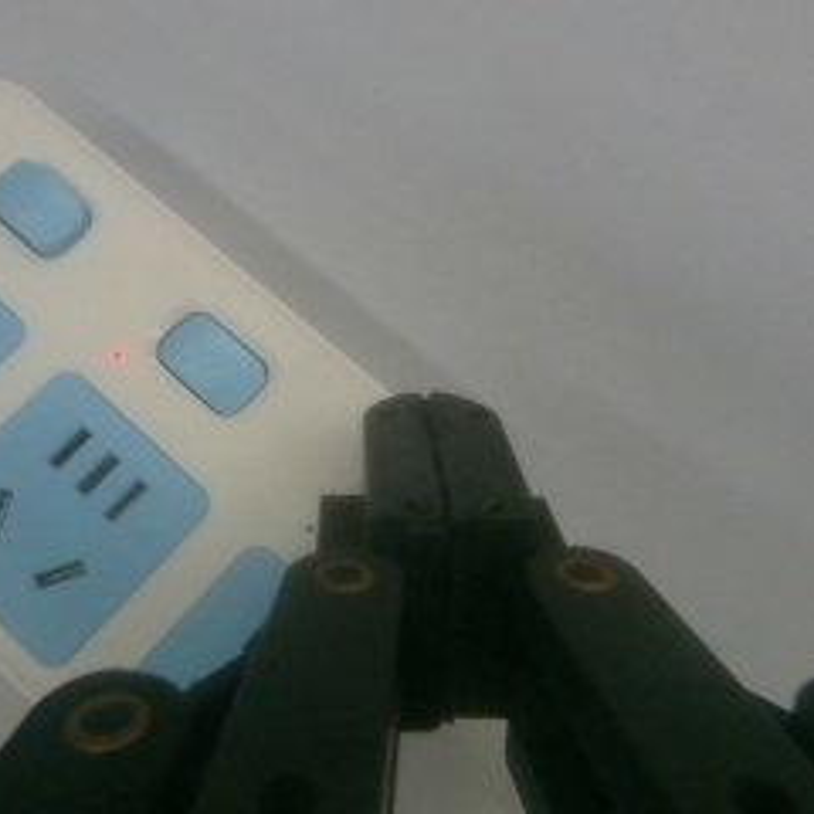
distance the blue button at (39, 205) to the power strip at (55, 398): 4 centimeters.
